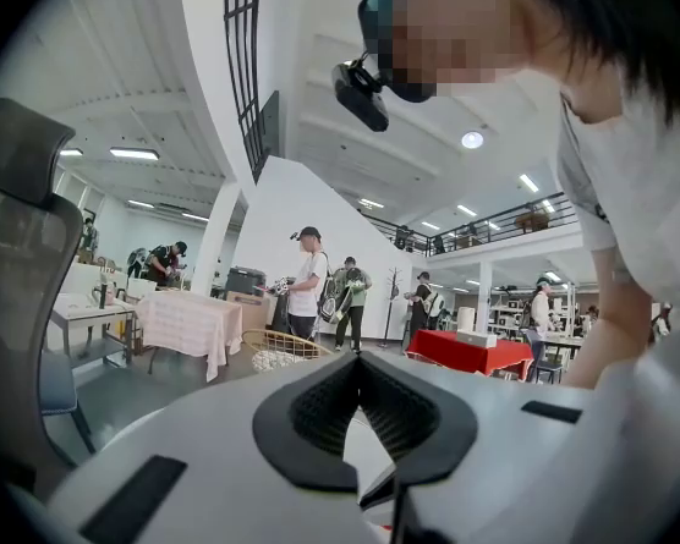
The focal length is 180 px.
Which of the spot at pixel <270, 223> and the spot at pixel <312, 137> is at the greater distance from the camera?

spot at pixel <312, 137>

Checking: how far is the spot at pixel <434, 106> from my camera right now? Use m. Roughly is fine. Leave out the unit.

3.4

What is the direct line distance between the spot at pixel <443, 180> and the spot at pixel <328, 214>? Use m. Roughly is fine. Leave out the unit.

4.6

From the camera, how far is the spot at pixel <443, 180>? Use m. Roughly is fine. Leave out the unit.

5.5

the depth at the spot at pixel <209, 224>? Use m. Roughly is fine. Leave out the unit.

2.5

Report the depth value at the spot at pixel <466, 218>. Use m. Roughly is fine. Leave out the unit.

6.3

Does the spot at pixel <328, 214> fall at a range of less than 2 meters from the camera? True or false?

false

